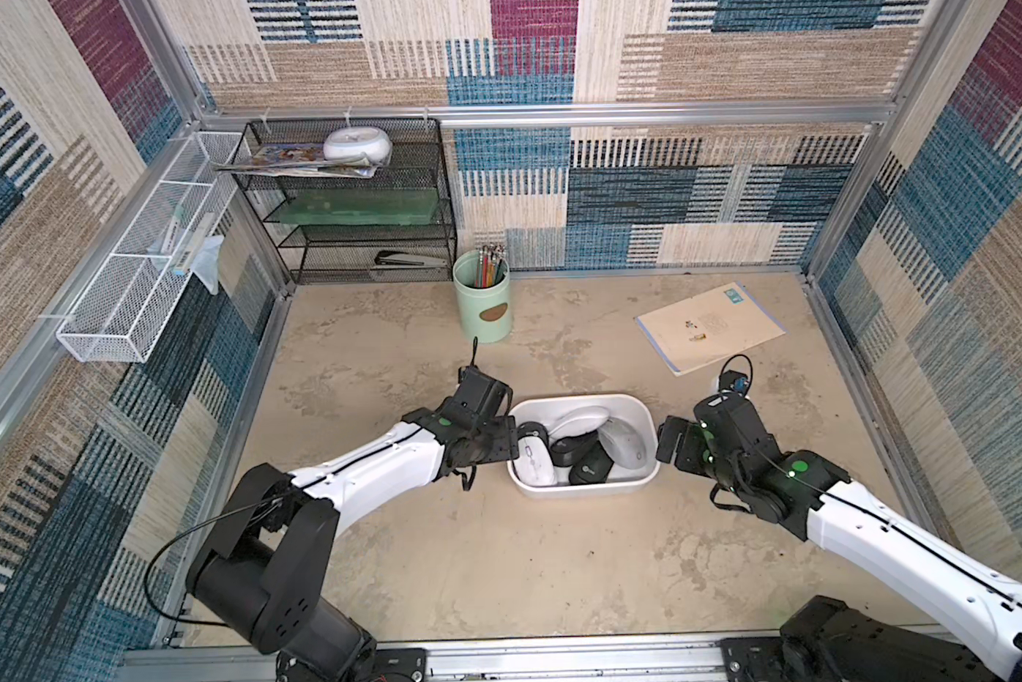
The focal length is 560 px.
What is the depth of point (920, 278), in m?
0.938
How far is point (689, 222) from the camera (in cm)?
117.3
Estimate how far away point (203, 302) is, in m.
0.976
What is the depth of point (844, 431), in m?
0.992
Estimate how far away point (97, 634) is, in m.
0.726
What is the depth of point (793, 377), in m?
1.060
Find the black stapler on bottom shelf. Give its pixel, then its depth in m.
(386, 258), 1.117 m
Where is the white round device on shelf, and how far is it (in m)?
(351, 144), 0.912 m
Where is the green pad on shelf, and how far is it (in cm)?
(300, 207), 100.7 cm
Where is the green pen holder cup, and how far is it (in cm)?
(483, 282), 103.3 cm
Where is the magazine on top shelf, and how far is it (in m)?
(270, 158), 0.929 m
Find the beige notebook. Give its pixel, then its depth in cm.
(692, 334), 112.2 cm
